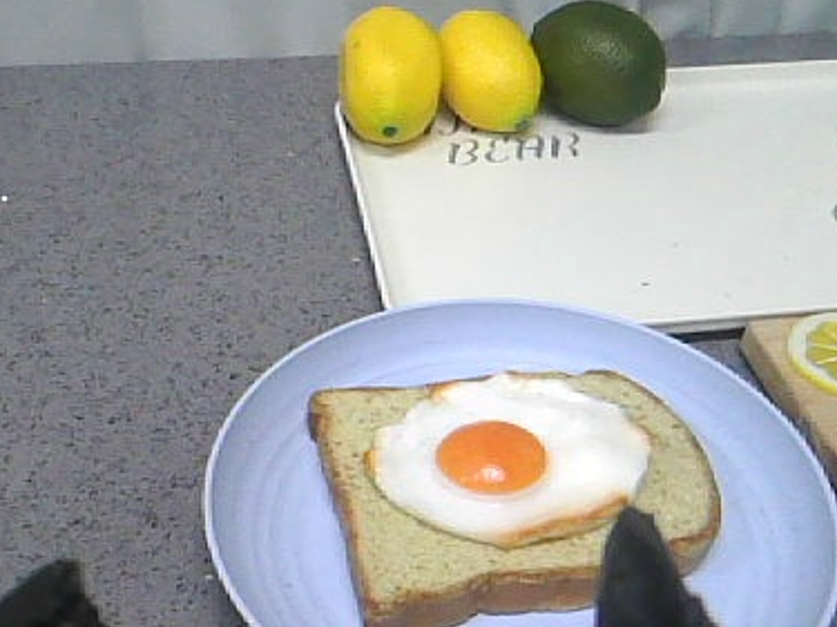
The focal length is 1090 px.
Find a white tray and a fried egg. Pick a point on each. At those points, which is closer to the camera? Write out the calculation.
White tray: pixel (699, 217), depth: about 59.1 cm
Fried egg: pixel (512, 460), depth: about 40.0 cm
Compare the depths: 40.0 < 59.1
Closer to the camera: fried egg
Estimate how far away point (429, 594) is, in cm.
37.0
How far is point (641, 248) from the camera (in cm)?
56.7
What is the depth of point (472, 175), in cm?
62.5
